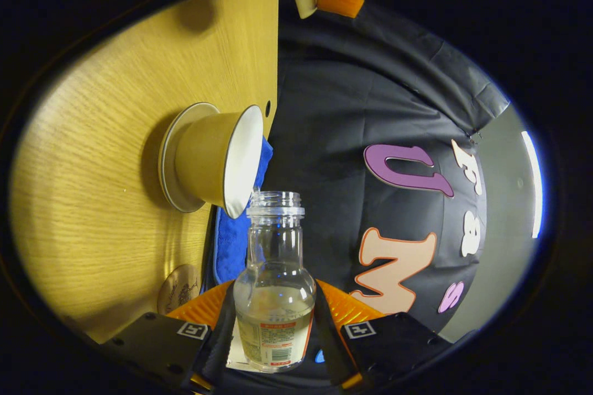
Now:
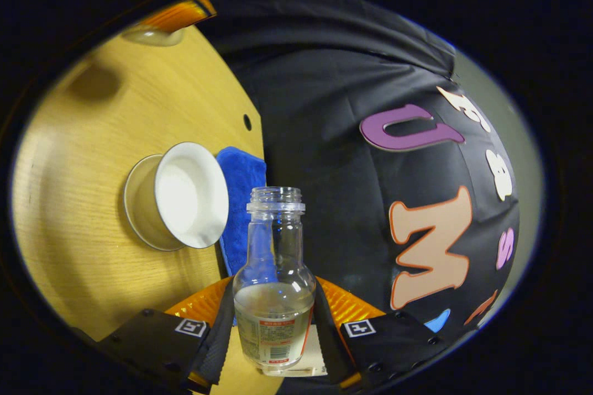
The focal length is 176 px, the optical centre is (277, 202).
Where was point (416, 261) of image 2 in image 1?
[372, 283]
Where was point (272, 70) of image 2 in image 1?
[313, 72]
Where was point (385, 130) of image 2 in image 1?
[386, 162]
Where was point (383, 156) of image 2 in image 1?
[376, 184]
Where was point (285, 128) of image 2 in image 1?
[299, 128]
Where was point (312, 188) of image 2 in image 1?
[303, 191]
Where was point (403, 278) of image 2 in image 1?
[356, 295]
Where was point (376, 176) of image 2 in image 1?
[362, 199]
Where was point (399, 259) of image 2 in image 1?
[358, 278]
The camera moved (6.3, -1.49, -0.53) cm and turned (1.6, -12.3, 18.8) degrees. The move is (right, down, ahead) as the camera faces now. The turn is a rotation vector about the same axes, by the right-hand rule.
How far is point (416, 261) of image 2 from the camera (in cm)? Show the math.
In image 1: (372, 283)
Lens distortion: too large to triangulate
Estimated depth ≈ 34.5 cm
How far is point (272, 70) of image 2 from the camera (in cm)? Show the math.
In image 1: (313, 72)
Lens distortion: too large to triangulate
Estimated depth ≈ 43.6 cm
